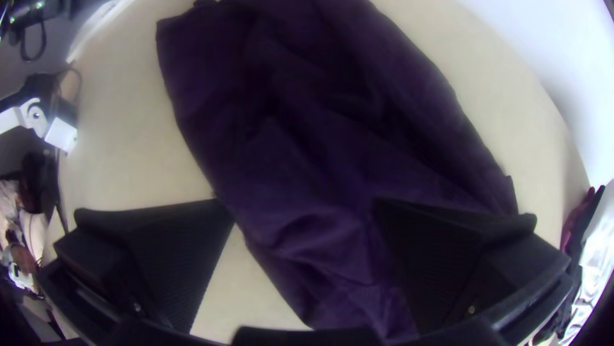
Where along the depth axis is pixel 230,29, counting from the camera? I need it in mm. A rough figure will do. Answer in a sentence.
It's roughly 206 mm from the lens.
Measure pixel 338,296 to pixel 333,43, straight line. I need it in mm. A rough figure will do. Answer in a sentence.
I'd say 210 mm.
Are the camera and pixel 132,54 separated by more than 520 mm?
no
